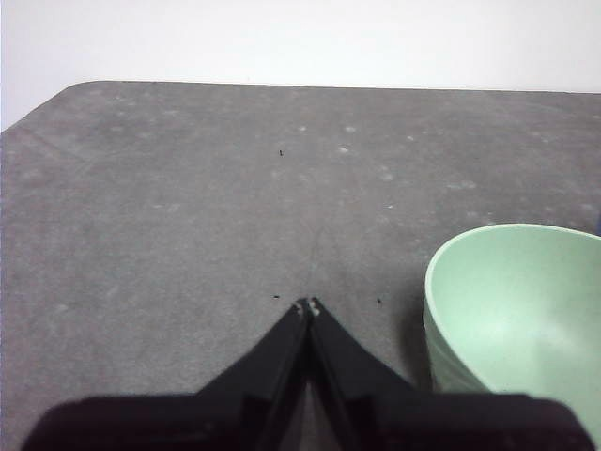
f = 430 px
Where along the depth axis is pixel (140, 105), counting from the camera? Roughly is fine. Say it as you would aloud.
sixty-four centimetres

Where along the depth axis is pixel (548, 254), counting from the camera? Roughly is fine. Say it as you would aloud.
twenty-six centimetres

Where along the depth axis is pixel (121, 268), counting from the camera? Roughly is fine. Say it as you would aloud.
thirty-three centimetres

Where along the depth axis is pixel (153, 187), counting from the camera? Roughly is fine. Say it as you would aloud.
forty-three centimetres

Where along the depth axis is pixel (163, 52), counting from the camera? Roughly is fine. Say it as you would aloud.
seventy-one centimetres

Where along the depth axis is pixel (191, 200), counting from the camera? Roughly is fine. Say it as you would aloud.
forty-two centimetres

